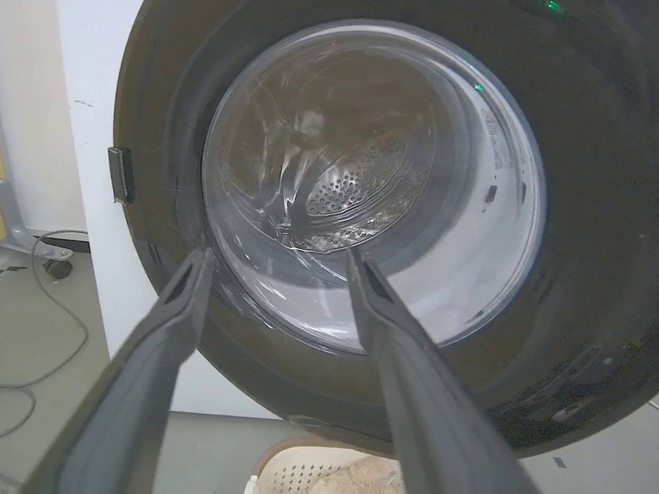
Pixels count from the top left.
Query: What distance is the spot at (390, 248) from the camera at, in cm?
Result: 46.9 cm
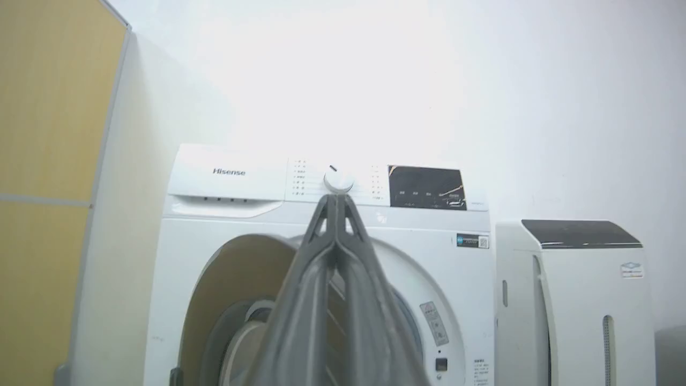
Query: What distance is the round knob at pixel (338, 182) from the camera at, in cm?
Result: 48.5 cm
